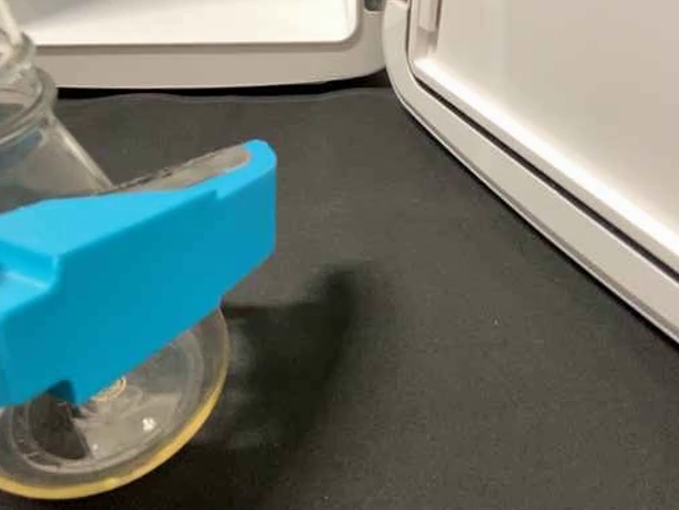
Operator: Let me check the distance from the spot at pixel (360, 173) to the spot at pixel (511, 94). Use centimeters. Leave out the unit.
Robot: 7.8
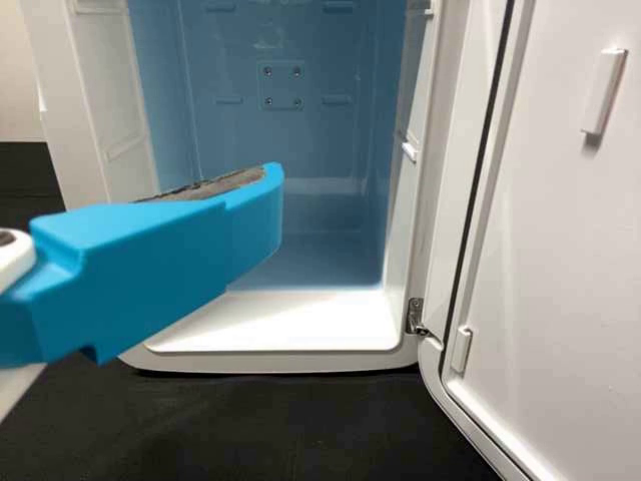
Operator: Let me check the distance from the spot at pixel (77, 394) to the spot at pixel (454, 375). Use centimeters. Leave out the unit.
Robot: 30.2
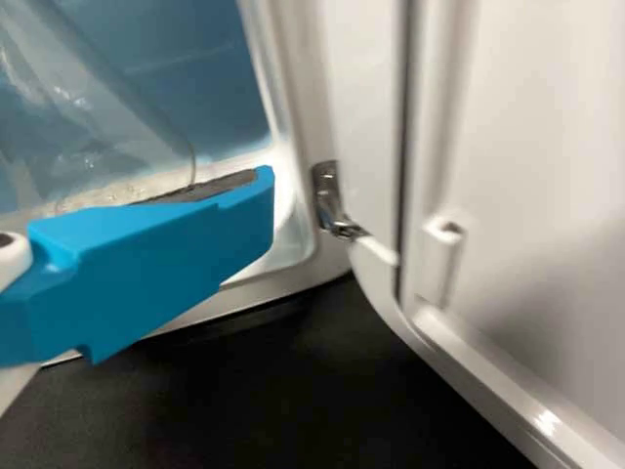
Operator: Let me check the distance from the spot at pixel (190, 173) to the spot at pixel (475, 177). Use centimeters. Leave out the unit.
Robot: 17.3
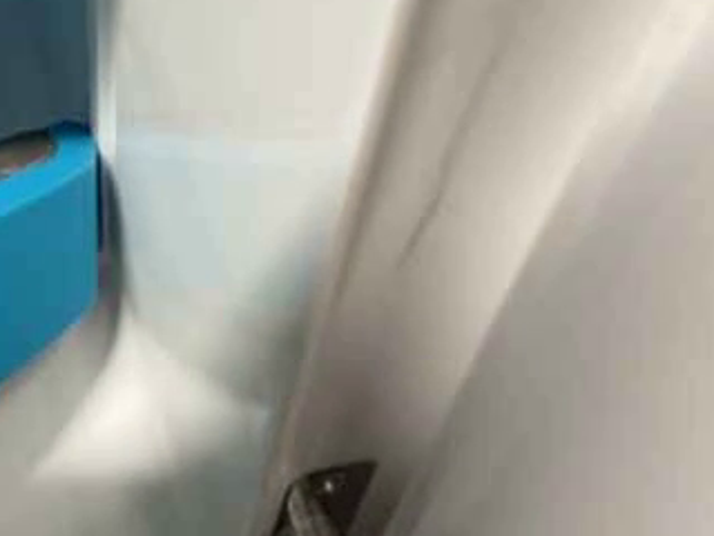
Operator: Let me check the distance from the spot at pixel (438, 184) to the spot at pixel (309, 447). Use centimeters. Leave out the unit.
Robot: 4.1
